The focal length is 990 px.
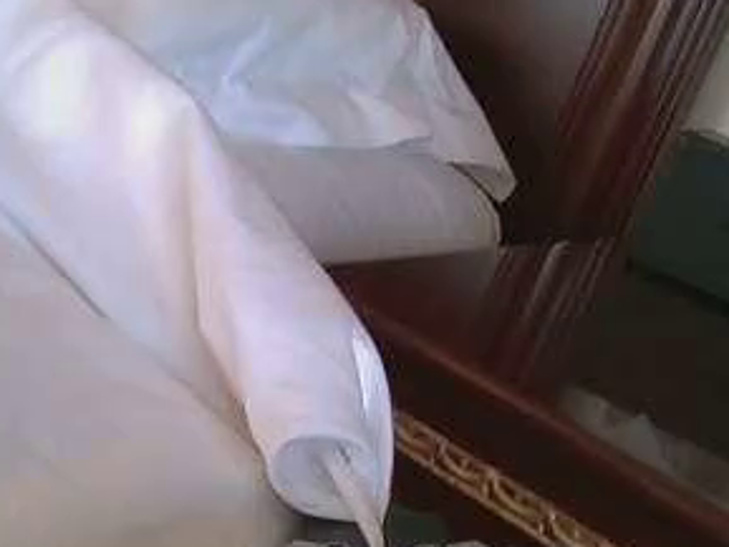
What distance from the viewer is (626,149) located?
0.87 m

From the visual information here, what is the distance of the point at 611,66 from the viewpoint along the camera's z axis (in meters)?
0.85

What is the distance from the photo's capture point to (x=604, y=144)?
0.87 m

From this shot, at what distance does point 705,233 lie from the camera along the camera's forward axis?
67.8cm
